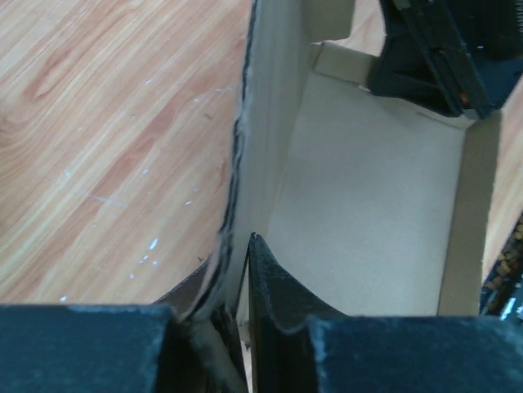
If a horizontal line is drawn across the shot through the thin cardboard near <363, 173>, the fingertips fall below it.
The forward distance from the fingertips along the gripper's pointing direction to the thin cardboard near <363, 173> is 9.9 cm.
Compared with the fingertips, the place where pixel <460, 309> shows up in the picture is lower.
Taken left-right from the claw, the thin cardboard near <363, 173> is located 8.8 cm right.
